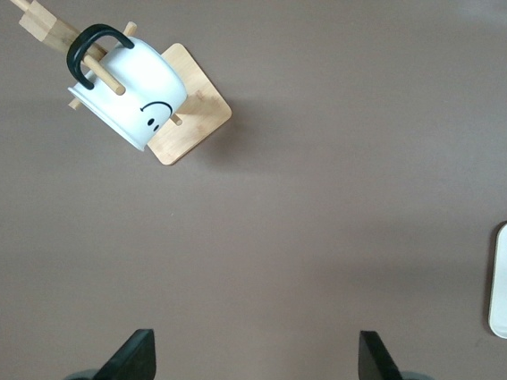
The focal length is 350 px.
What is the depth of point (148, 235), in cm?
66.1
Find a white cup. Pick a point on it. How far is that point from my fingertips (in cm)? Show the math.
Where the fingertips would meet: pixel (257, 349), depth ≈ 16.4 cm
White cup: pixel (156, 91), depth ≈ 35.8 cm
Forward = object depth − fingertip depth = 35.8 − 16.4 = 19.4 cm
Right of the fingertips ≈ -11.8 cm
Down from the fingertips ≈ -19.4 cm
Total distance = √(forward² + right² + down²) = √(19.4² + (-11.8)² + (-19.4)²) = 29.9 cm
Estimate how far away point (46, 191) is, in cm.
66.2
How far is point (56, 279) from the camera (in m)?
0.679
